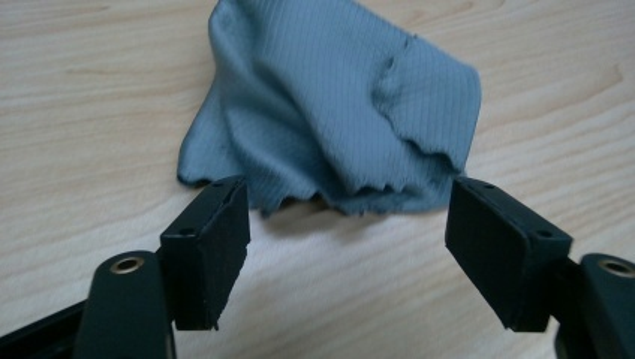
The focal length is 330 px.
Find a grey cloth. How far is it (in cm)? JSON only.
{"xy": [337, 115], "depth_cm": 12.6}
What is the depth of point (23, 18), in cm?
19.1
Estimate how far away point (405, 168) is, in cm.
13.7
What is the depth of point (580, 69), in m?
0.213
